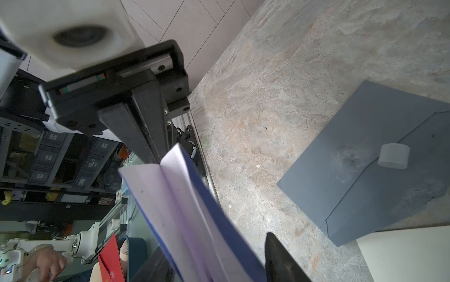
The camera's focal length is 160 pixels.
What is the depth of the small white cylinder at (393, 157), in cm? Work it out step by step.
Actual size ~ 3.4 cm
Endpoints: (391, 168), (396, 143)
Size in pixels = sqrt((396 - 391)**2 + (168 - 143)**2) = 25 px
Distance from the camera = focal length * actual size / size in pixels = 160 * 3.4 / 25 = 21.8 cm
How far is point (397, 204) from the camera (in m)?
0.201
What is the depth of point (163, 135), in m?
0.117
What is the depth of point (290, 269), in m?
0.064
